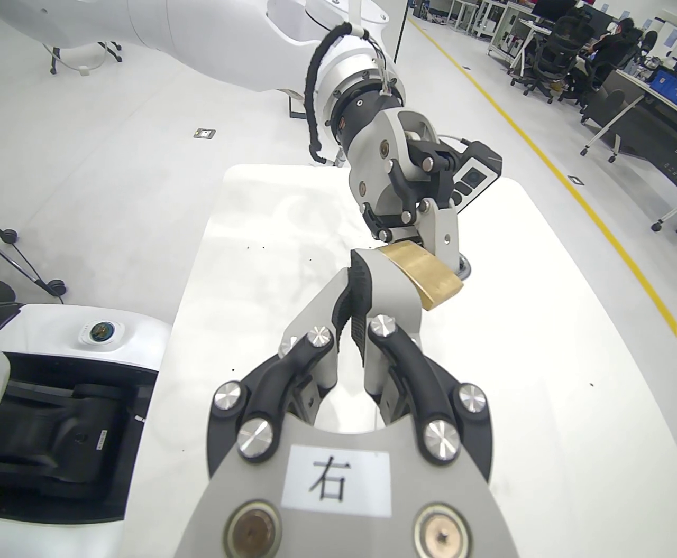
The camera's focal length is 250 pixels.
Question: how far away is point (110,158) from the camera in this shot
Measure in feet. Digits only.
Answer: 5.1

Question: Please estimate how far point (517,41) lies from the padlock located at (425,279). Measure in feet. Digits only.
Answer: 18.6

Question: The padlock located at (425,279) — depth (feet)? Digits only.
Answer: 0.5

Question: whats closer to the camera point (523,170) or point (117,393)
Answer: point (117,393)

